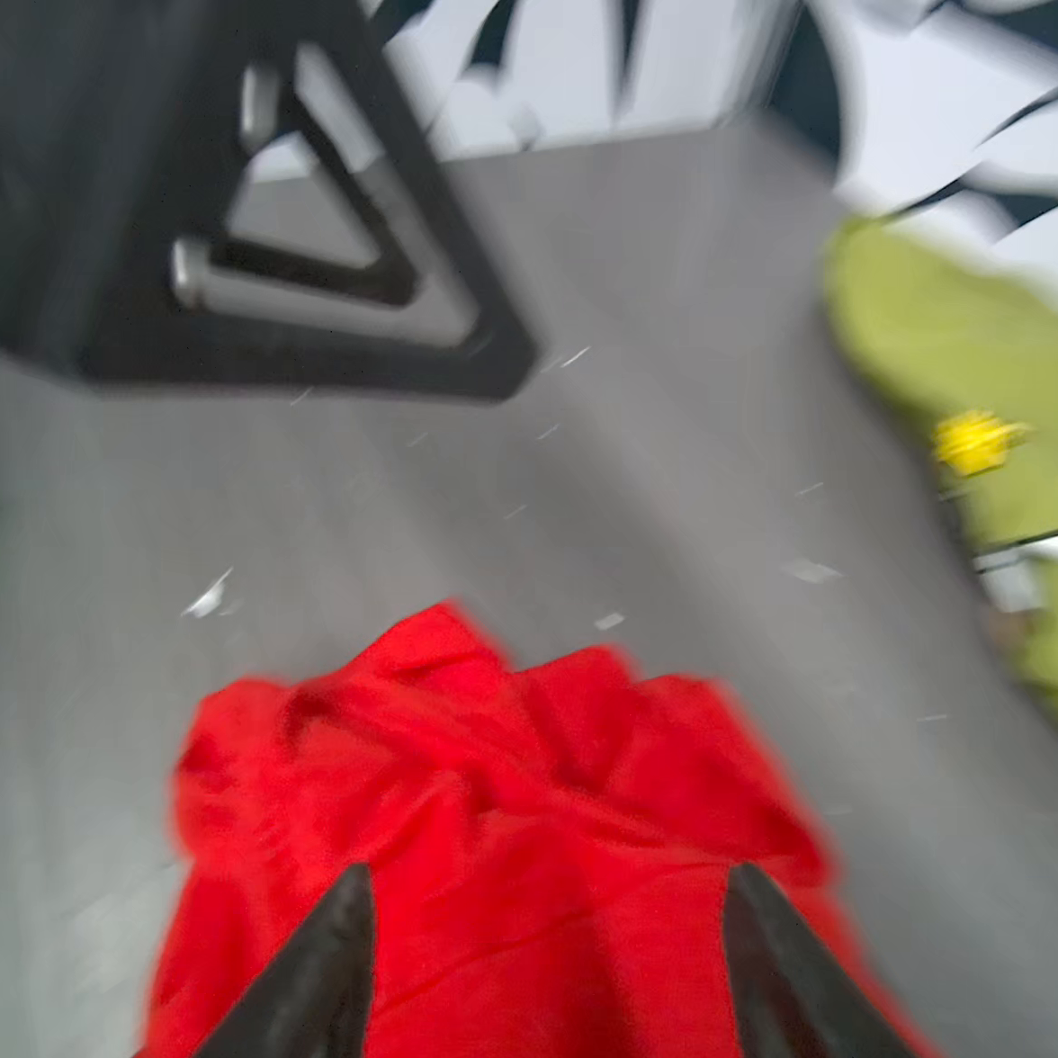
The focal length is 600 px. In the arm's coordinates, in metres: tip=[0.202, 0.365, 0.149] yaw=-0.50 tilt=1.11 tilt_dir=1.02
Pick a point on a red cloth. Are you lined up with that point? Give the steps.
Red cloth: at (553, 803)
Spot straight below the gripper: (513, 947)
Gap right in the picture ≈ 0.013 m
Gap up in the picture ≈ 0.039 m
Picture right, in the arm's axes = (cos(yaw), sin(yaw)) = (cos(-0.50), sin(-0.50)) = (0.878, -0.479)
Picture up, in the arm's axes = (-sin(yaw), cos(yaw)) = (0.479, 0.878)
Move = gap right × picture right + gap up × picture up = 0.013 × (0.878, -0.479) + 0.039 × (0.479, 0.878) = (0.030, 0.028) m
Goal = tip + move = (0.202, 0.365) + (0.030, 0.028) = (0.232, 0.393) m
Length of the move = √(0.030² + 0.028²) = 0.041 m
Lined up (within 0.02 m)? 0.041 ≥ 0.02, so no
